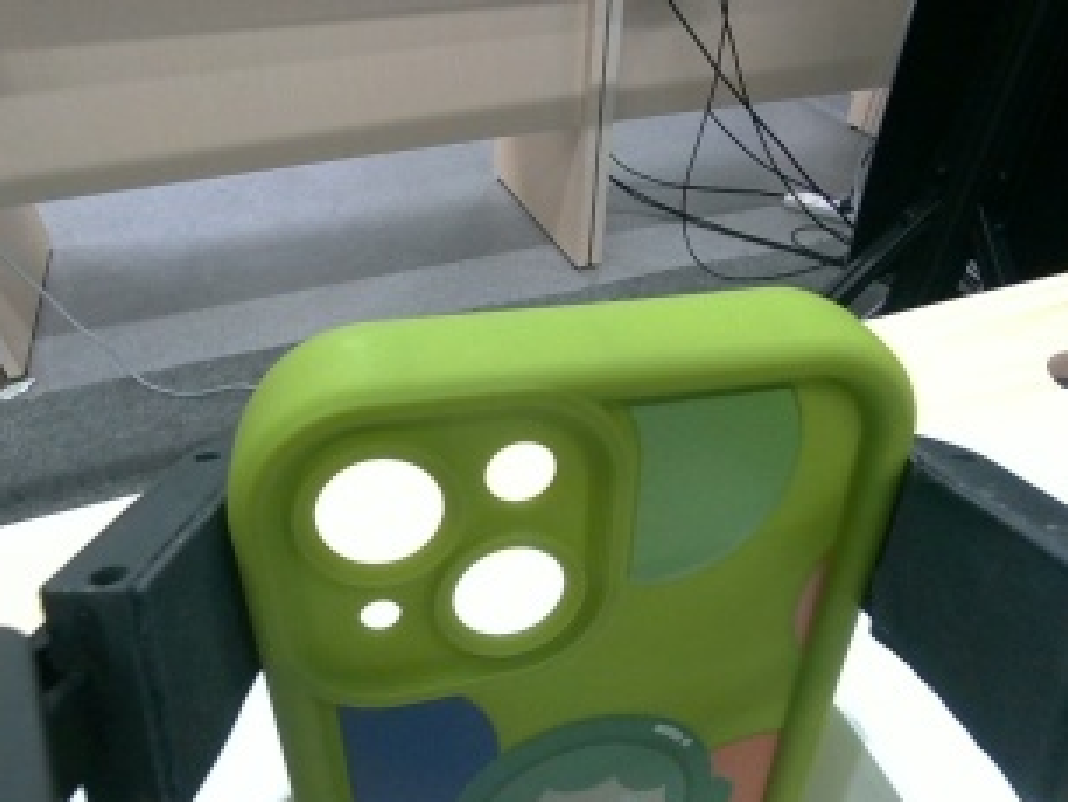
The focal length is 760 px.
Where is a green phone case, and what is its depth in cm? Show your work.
Pixel: (572, 579)
Edge pixels: (239, 563), (873, 563)
Size in the image = 873 - 239 = 634 px
True size ≈ 7.3 cm
Distance from the camera = focal length × true size / size in the image = 760 × 7.3 / 634 = 8.8 cm
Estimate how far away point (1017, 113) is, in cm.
115.9
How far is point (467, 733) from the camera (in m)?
0.09
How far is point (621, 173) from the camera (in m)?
2.03
